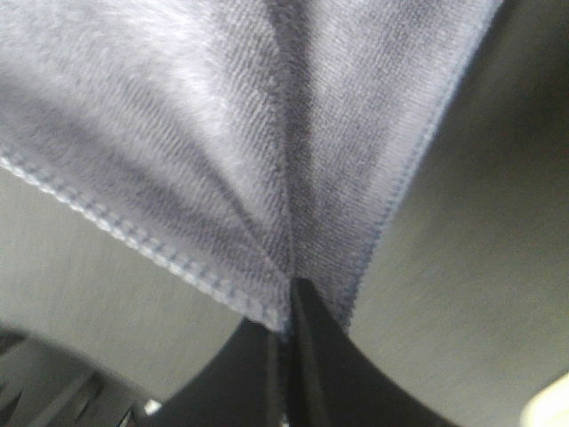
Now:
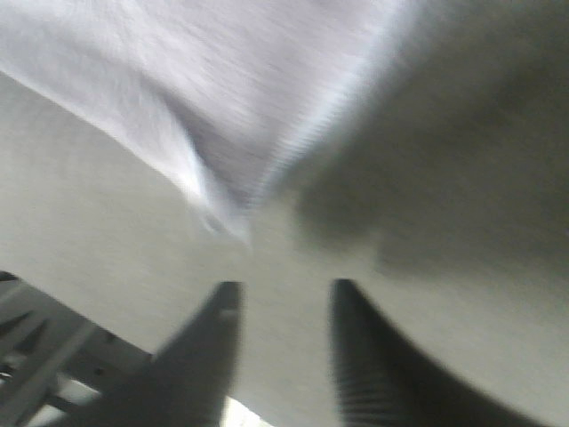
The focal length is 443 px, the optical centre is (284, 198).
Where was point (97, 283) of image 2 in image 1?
[109, 324]
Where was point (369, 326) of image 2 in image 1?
on the gripper
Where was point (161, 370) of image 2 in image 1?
on the gripper
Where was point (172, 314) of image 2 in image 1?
[169, 347]
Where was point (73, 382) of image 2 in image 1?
out of view
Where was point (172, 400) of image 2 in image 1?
on the gripper
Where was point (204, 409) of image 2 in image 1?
on the gripper
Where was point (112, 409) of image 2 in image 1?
on the gripper
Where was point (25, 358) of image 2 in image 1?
out of view
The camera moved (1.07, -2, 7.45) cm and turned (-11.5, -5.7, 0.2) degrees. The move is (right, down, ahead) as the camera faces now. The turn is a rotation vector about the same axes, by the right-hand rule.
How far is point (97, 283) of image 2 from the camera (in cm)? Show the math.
In image 1: (109, 324)
Lens distortion: small
Without the rotation = (109, 324) rotated by (11.5, 5.7, -0.2) degrees = (164, 230)
Disparity in x = 164 - 97 = 67 px
Pixels from centre = 164 - 284 = -120 px
Depth = (focal length * move right - pixels from centre * move ahead) / disparity = (443 * 1.07 - (-120) * 7.45) / 67 = (474.01 - (-894)) / 67 = 1368.01 / 67 = 20.4 cm
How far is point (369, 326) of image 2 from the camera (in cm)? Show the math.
In image 1: it moves with the camera, so can't triangulate
Depth by eye ~ 9.1 cm
